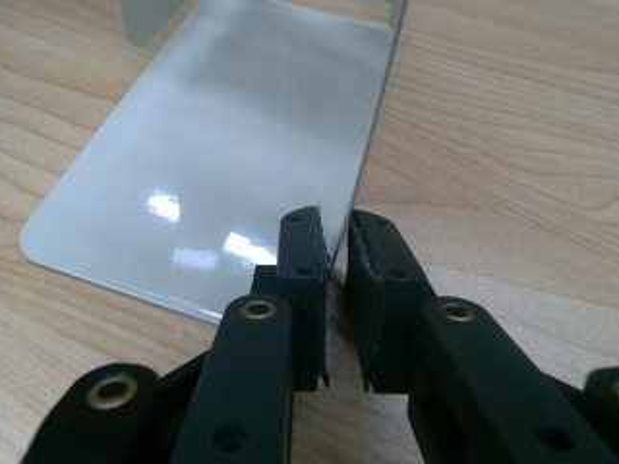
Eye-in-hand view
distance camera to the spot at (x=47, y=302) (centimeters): 10.7
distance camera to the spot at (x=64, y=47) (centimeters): 15.9
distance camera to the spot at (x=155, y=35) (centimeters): 16.3
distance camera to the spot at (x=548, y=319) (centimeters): 11.2
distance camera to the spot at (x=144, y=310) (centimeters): 10.7
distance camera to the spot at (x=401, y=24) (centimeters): 17.2
